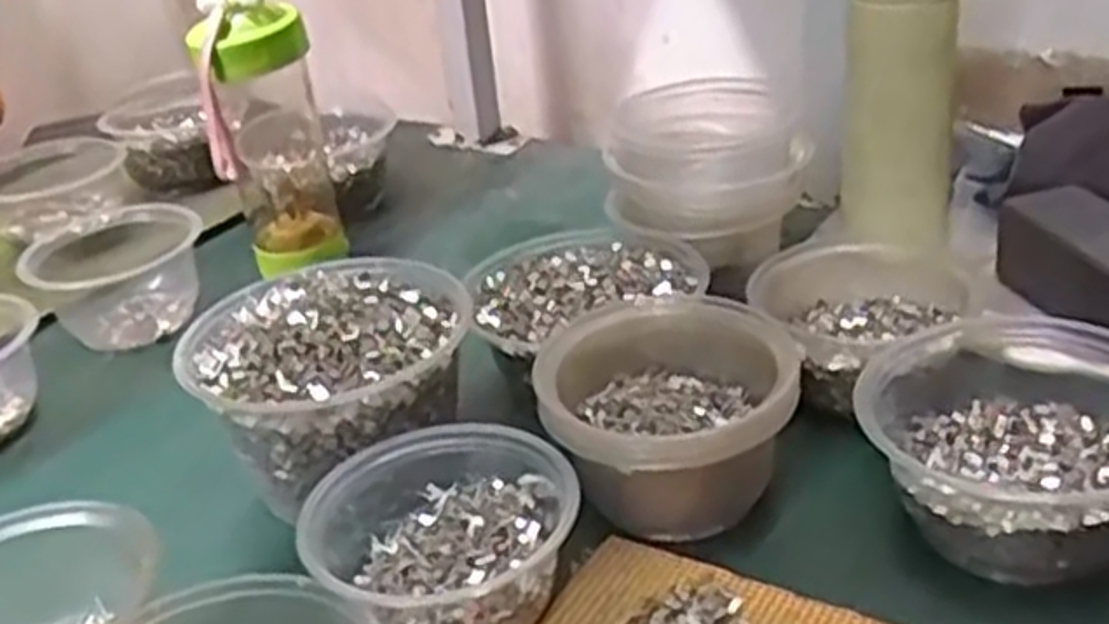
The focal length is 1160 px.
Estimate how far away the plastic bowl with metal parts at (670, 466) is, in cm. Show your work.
Opposite edges: (534, 397), (800, 397)
Real size ≈ 12.3 cm
Size in pixels = 800 − 534 = 266 px
Depth = focal length × real size / size in pixels = 1160 × 12.3 / 266 = 53.6 cm
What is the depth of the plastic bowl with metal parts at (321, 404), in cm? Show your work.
Opposite edges: (229, 439), (464, 286)
Real size ≈ 14.4 cm
Size in pixels = √((464 − 229)² + (439 − 286)²) = 280 px
Depth = focal length × real size / size in pixels = 1160 × 14.4 / 280 = 59.7 cm
